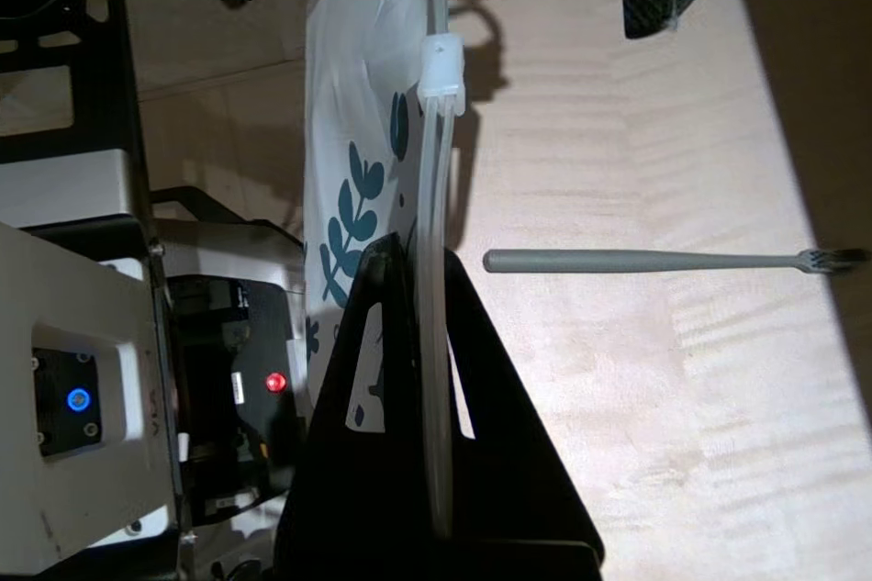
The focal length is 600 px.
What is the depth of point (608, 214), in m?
0.292
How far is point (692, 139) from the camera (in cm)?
29.8
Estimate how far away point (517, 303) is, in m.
0.284
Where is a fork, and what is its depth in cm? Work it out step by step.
Location: (648, 262)
Endpoints: (483, 261), (866, 261)
Size in pixels = 866 − 483 = 383 px
True size ≈ 17.8 cm
Depth = focal length × true size / size in pixels = 600 × 17.8 / 383 = 27.9 cm
